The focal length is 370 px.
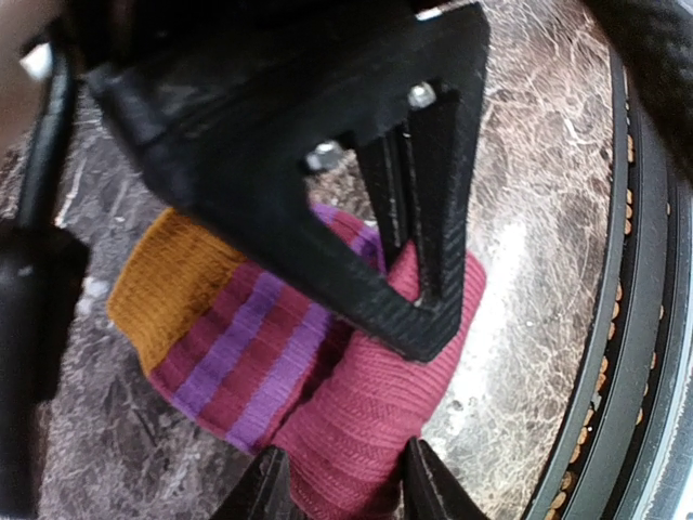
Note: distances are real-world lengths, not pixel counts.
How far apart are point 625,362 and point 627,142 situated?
11.3cm

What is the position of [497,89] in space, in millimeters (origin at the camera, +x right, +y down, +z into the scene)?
(77, -83, 156)

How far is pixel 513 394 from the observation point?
0.12 m

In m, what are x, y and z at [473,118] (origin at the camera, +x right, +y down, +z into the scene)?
(0.026, -0.027, 0.065)

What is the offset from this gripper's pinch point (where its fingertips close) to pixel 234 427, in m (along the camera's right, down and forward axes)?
(-0.033, -0.003, 0.010)

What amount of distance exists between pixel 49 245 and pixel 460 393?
12.5 cm

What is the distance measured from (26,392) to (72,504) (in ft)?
0.44

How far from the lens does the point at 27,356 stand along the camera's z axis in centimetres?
3.6

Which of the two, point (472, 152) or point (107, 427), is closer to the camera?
point (472, 152)

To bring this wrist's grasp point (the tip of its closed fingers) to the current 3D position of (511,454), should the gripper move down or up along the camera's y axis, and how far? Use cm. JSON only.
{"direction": "down", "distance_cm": 1.8}

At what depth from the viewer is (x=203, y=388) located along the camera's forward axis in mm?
103

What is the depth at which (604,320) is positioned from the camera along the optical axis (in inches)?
4.90

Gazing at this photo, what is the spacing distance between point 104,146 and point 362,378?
163mm

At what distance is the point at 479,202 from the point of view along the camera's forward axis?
139 mm

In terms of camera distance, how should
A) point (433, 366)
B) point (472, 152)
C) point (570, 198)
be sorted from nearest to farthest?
point (472, 152)
point (433, 366)
point (570, 198)

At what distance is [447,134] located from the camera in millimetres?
65

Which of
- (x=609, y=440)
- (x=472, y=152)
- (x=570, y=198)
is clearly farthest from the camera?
(x=570, y=198)

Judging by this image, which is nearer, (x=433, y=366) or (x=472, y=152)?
(x=472, y=152)

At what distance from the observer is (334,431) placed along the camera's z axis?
0.278 ft

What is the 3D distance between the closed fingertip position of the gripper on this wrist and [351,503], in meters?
0.01

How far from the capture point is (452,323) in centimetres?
8.9

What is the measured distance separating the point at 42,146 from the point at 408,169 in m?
0.07

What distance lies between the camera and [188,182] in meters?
0.04

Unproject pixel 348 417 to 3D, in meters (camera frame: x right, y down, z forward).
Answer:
(0.002, 0.037, 0.084)

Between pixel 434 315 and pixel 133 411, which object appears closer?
pixel 434 315

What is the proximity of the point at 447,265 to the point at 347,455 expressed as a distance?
0.168 feet

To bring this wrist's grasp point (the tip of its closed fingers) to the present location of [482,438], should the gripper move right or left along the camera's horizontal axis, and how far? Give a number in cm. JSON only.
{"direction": "right", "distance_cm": 4.9}
